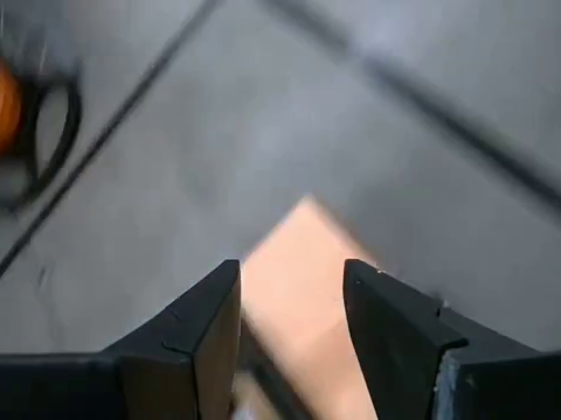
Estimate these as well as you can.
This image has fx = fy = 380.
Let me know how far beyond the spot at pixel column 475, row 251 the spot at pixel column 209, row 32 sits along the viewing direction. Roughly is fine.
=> 159 millimeters
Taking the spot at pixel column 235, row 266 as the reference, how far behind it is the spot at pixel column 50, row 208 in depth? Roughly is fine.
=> 413 millimeters
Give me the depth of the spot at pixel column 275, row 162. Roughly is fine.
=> 384 millimeters
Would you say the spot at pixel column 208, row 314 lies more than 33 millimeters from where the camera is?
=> Yes
